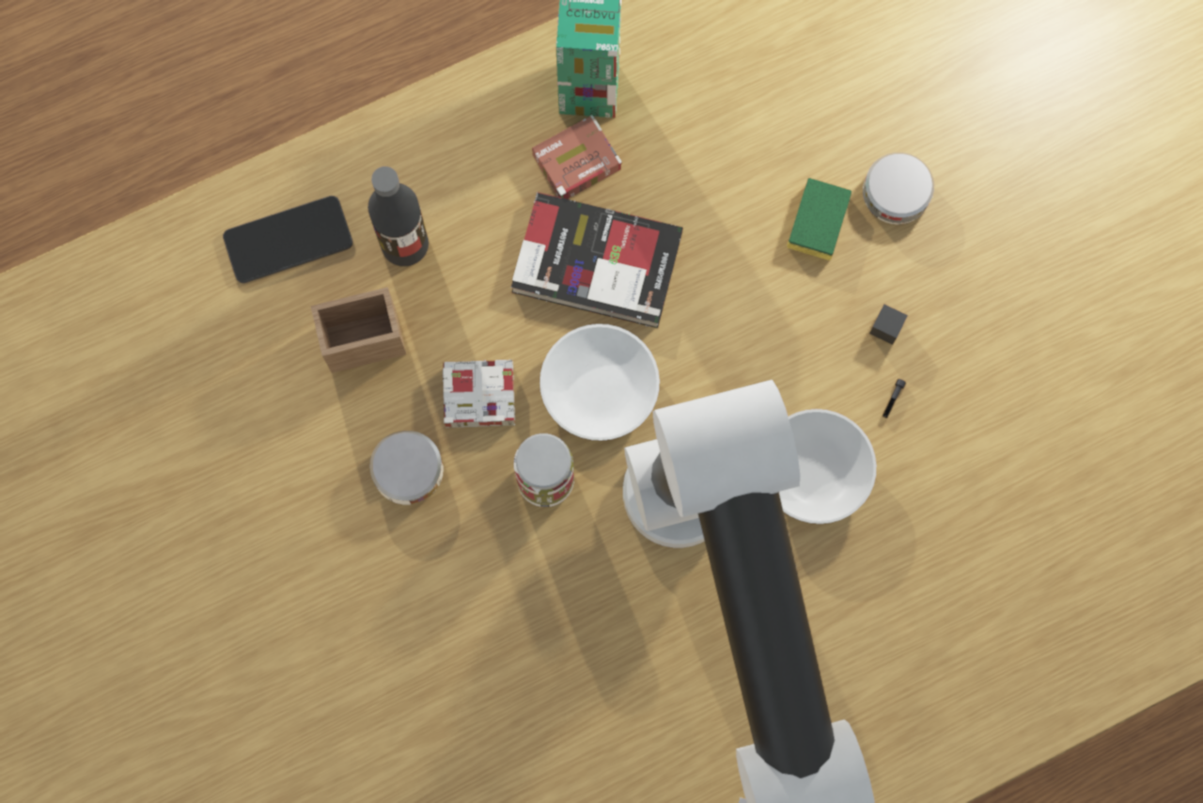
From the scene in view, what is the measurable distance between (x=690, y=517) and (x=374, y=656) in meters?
0.411

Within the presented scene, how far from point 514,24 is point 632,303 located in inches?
48.60

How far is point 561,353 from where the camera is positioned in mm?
2310

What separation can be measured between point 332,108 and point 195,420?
1.191 meters

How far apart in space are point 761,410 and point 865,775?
0.373 meters

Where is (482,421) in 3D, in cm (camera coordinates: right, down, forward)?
(-14.2, 2.4, 228.0)

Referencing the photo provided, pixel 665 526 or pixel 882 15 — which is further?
pixel 882 15

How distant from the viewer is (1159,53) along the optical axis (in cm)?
242.2

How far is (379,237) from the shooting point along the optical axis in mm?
2270

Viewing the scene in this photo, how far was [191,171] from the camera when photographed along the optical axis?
333.8 centimetres

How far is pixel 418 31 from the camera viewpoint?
11.160 ft

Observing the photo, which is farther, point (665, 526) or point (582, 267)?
point (582, 267)

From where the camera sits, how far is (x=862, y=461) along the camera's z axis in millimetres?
2275

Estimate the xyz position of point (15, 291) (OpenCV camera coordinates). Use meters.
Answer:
(-0.722, -0.135, 2.343)

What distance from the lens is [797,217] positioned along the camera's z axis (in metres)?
2.342

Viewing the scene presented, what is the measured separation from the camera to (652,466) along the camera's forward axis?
2128 mm
